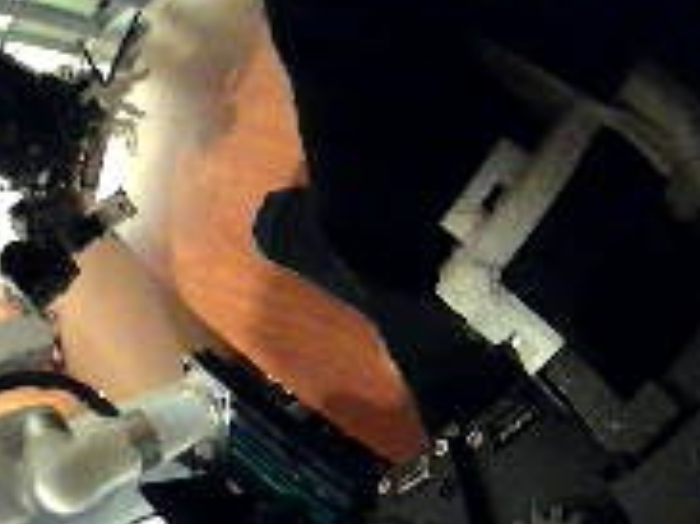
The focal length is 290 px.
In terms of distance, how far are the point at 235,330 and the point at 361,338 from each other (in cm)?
17.1

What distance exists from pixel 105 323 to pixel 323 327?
323.7cm

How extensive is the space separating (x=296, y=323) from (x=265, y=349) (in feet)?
0.193

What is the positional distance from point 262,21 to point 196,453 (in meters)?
0.734

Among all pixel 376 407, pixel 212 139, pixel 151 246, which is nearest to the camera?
pixel 376 407

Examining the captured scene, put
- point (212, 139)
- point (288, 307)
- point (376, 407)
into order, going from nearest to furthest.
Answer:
point (376, 407)
point (288, 307)
point (212, 139)

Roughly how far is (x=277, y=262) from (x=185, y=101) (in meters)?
0.352

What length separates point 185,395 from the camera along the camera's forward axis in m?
0.419

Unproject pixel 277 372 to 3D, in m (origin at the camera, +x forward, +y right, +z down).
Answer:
(0.308, -0.082, 0.125)

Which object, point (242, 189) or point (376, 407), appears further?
point (242, 189)

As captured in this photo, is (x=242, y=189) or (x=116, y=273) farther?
(x=116, y=273)

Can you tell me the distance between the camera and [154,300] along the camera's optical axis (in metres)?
1.773

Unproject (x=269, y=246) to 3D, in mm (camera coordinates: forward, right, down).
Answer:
(238, -67, -13)

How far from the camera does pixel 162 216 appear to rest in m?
0.408

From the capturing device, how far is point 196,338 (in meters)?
1.550

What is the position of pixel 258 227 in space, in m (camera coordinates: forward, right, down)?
(0.241, -0.079, -0.030)

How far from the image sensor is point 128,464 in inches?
10.87

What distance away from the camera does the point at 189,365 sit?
460 millimetres

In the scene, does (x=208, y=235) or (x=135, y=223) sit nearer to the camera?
(x=208, y=235)

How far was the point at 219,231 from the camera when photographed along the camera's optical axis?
1.126 feet

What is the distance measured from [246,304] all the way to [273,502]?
0.380m

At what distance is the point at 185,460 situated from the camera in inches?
16.48

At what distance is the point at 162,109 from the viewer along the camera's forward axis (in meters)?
0.418
